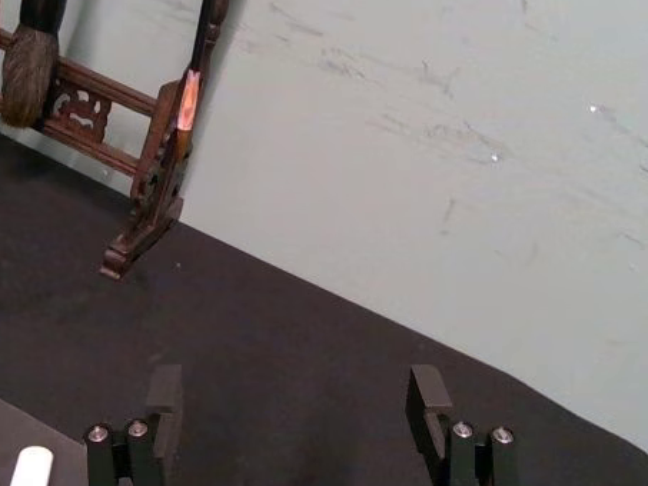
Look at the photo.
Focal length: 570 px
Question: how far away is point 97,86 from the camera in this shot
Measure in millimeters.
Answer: 353

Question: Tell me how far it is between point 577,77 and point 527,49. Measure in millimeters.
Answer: 34

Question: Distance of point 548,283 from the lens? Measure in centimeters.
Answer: 41

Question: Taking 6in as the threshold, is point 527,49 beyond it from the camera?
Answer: yes

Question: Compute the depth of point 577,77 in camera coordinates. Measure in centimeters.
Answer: 35

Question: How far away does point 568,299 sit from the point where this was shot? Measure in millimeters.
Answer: 408

